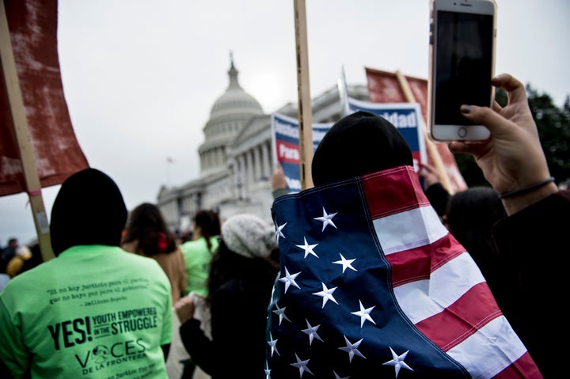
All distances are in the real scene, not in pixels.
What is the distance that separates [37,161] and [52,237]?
90 centimetres

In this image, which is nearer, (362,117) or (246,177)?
(362,117)

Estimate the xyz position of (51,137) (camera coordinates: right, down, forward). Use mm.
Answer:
(-1618, -363, 2676)

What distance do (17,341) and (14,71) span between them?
1.54 m

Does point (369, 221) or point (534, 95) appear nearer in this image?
point (369, 221)

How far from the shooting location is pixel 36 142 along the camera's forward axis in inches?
102

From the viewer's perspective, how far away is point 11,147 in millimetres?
2424

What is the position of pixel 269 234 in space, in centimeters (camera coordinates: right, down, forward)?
(-10, 29, 246)

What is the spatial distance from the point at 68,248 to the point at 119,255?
24 centimetres

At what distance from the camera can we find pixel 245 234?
7.88ft

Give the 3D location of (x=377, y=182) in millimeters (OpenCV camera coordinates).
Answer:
(261, -20, 1092)

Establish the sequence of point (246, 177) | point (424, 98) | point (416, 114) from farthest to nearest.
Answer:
point (246, 177) > point (424, 98) > point (416, 114)

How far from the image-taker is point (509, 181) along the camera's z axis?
1.08 m

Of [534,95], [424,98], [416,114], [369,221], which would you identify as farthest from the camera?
[534,95]

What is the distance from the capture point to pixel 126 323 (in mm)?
1854

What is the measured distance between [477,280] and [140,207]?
3.46 metres

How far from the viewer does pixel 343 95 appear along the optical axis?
3.48 m

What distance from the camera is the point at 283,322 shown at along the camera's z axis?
3.57 feet

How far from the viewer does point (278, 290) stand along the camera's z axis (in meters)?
1.14

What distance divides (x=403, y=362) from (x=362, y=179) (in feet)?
1.57

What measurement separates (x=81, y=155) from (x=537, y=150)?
2785mm

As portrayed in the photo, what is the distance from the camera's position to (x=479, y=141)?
3.71 feet
